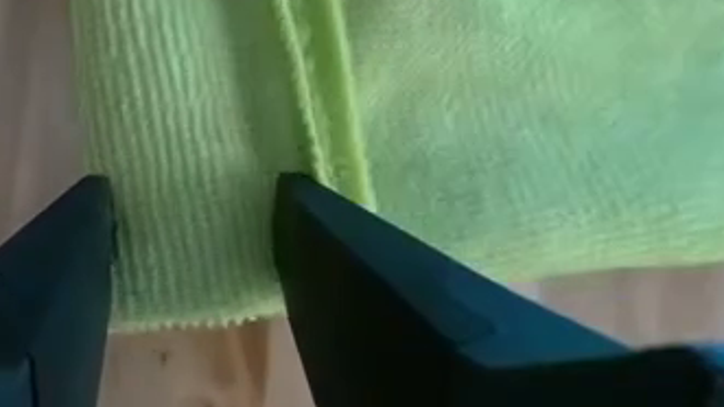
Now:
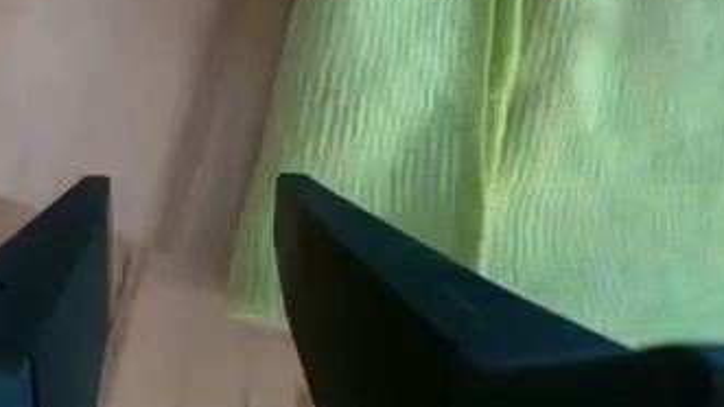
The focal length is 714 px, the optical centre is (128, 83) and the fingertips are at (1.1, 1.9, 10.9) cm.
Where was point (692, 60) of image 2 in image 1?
out of view
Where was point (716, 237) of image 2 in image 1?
[651, 51]
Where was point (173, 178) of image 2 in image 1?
out of view
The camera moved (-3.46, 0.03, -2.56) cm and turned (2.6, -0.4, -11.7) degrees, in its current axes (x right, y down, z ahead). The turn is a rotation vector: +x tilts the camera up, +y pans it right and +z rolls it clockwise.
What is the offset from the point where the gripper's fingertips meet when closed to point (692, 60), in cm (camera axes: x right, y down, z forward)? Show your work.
Same point in image 1: out of view, so can't triangulate
Estimated depth ≈ 16.1 cm
Right of the camera ≈ 12.9 cm
Down from the camera ≈ -0.5 cm
From the fingertips = (right, down, depth) − fingertips = (12.9, -0.5, 16.1) − (1.1, 1.9, 10.9) = (11.8, -2.4, 5.2) cm
Between the fingers? no
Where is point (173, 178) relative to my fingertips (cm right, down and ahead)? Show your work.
Same point in image 1: out of view, so can't triangulate
Estimated depth ≈ 14.4 cm
Right of the camera = (x − centre x) × depth / focal length = (173 − 128) × 14.4 / 714 = 0.9 cm
Down from the camera = (y − centre y) × depth / focal length = (178 − 83) × 14.4 / 714 = 1.9 cm
From the fingertips = (right, down, depth) − fingertips = (0.9, 1.9, 14.4) − (1.1, 1.9, 10.9) = (-0.2, 0.0, 3.5) cm
Between the fingers? no
